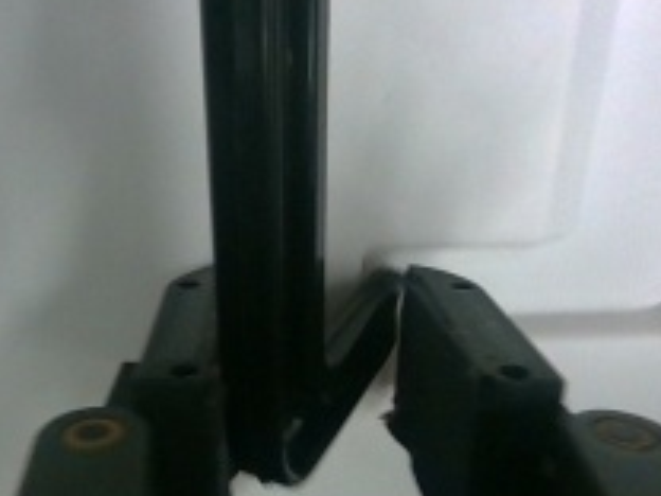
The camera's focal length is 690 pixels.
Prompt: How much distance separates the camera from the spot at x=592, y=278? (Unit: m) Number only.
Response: 0.115

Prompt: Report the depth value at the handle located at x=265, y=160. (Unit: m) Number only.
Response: 0.059

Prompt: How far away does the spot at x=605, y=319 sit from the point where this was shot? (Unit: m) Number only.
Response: 0.117

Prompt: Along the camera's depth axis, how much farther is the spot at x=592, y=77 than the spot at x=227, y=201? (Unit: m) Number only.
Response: 0.043

